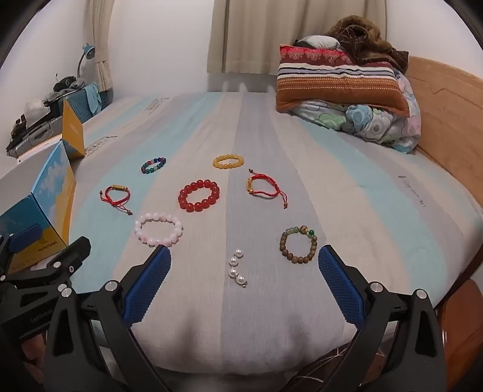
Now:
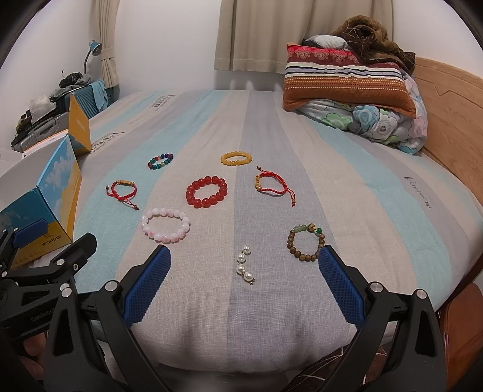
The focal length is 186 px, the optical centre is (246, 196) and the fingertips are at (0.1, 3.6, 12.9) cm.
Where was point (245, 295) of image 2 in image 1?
[238, 298]
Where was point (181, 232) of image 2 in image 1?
[174, 236]
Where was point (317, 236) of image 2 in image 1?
[309, 238]
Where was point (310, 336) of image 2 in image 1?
[304, 338]
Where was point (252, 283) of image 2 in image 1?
[245, 287]
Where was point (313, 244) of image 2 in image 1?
[305, 246]
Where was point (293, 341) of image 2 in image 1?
[287, 343]
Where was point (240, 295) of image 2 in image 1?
[233, 299]
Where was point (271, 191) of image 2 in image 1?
[263, 194]
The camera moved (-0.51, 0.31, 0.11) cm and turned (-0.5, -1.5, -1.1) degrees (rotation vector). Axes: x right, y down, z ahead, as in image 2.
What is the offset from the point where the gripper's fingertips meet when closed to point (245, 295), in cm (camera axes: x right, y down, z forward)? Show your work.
Same point in image 1: (238, 298)
Lens distortion: too large to triangulate
Depth ≈ 18.5 cm
Right of the camera ≈ -0.1 cm
Down from the camera ≈ 10.9 cm
Offset = (right, down, depth) - fingertips = (-0.1, 10.9, 18.5) - (0.1, 3.6, 12.9) = (-0.2, 7.3, 5.6) cm
Would the fingertips close on that exact spot? no
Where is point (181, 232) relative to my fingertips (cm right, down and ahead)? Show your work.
Same point in image 1: (174, 236)
Lens distortion: small
Corrected for the turn = (174, 236) rotated by (0.5, 1.5, 1.1) degrees = (179, 233)
Disparity in x = 179 - 181 = -2 px, too small to triangulate
Depth ≈ 23.8 cm
Right of the camera ≈ -8.8 cm
Down from the camera ≈ 4.8 cm
Offset = (right, down, depth) - fingertips = (-8.8, 4.8, 23.8) - (0.1, 3.6, 12.9) = (-8.9, 1.2, 10.9) cm
Would the fingertips close on that exact spot? no
